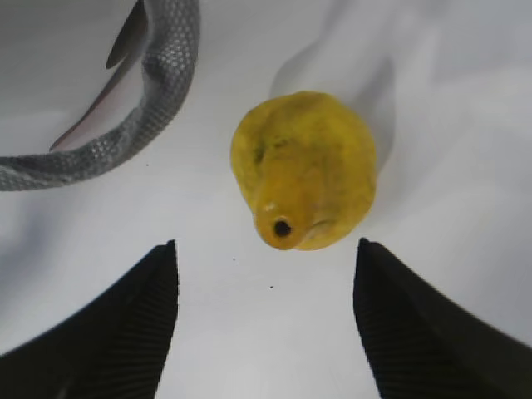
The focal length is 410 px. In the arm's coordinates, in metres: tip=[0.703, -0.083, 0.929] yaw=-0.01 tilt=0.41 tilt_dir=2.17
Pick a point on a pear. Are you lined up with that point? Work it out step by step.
Pear: at (305, 169)
Spot straight below the gripper: (280, 247)
Error right in the picture ≈ 0.007 m
Error up in the picture ≈ 0.027 m
Picture right, in the arm's axes = (cos(yaw), sin(yaw)) = (cos(-0.01), sin(-0.01)) = (1.000, -0.010)
Picture up, in the arm's axes = (-sin(yaw), cos(yaw)) = (0.010, 1.000)
Move = error right * picture right + error up * picture up = 0.007 * (1.000, -0.010) + 0.027 * (0.010, 1.000) = (0.007, 0.027) m
Target = tip + move = (0.703, -0.083) + (0.007, 0.027) = (0.710, -0.056) m
Length of the move = sqrt(0.007^2 + 0.027^2) = 0.028 m
Lined up (within 0.02 m)? 0.028 >= 0.02, so no
